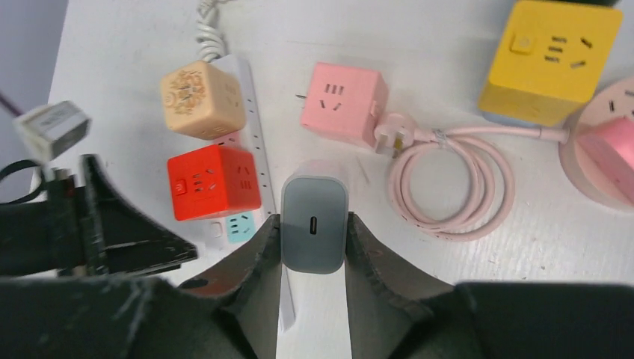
In standard pixel coordinates, does the beige cube plug @ 203,106 have a smaller x-coordinate than the pink cube plug @ 346,97?
=> Yes.
If a lamp at the camera lit two equally pale objects, which would get less light, the white adapter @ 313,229 or the beige cube plug @ 203,106?
=> The beige cube plug.
Would a hand coming straight in from the right edge of the frame pass the beige cube plug @ 203,106's horizontal position before reaching the white adapter's?
=> No.
